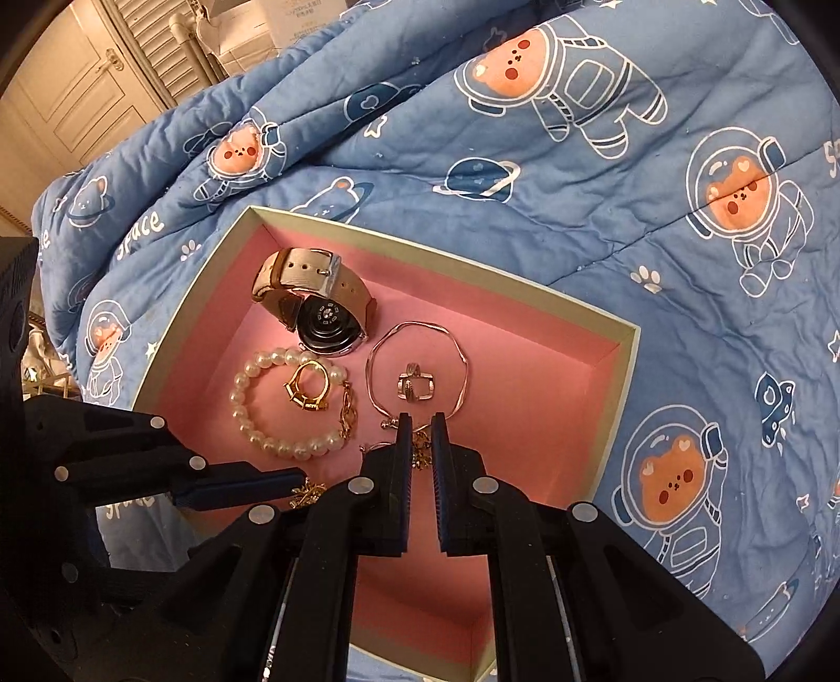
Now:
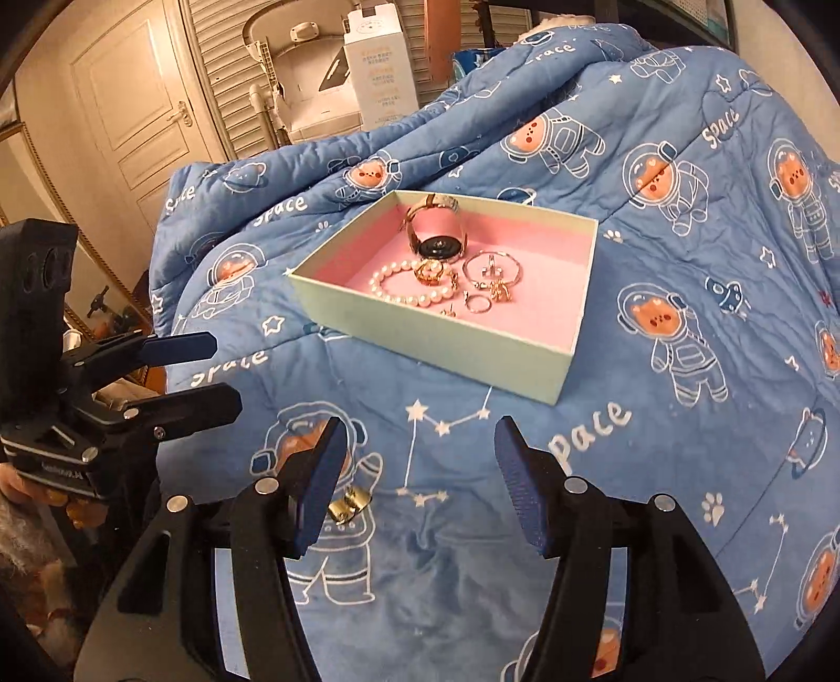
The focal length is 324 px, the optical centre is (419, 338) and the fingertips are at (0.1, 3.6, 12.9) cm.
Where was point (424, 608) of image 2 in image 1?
out of view
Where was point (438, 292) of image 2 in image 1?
[321, 440]
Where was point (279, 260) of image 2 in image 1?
[141, 325]
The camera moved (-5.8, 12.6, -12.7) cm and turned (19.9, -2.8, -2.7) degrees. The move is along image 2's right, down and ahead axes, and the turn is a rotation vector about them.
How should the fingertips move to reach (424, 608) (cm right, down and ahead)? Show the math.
Match in image 1: out of view, so can't triangulate
Estimated depth: about 11.2 cm
Right of the camera: about 0.3 cm
Down from the camera: about 12.7 cm
Offset = (right, down, depth) - fingertips = (0.3, 12.7, 11.2) - (0.1, 3.6, 12.9) = (0.2, 9.1, -1.7) cm
Between the fingers? no
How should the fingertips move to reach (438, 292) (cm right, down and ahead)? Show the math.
Match in image 1: (321, 440)
Lens distortion: small
With the camera's turn undone = (321, 440) rotated by (-19.9, 2.8, 2.7) degrees = (312, 577)
Shift in y = 577 - 292 = 285 px
Pixels from centre = 577 - 338 = 239 px
Depth = (focal length * move down - pixels from centre * move ahead) / shift = (324 * 12.6 - 239 * (-12.7)) / 285 = (4082.4 - (-3035.3)) / 285 = 7117.7 / 285 = 25.0 cm
Right of the camera = (x - centre x) * depth / focal length = (438 - 419) * 25.0 / 324 = 1.5 cm
Down from the camera = (y - centre y) * depth / focal length = (292 - 338) * 25.0 / 324 = -3.5 cm
Offset = (right, down, depth) - fingertips = (1.5, -3.5, 25.0) - (0.1, 3.6, 12.9) = (1.4, -7.1, 12.1) cm
Between the fingers? no
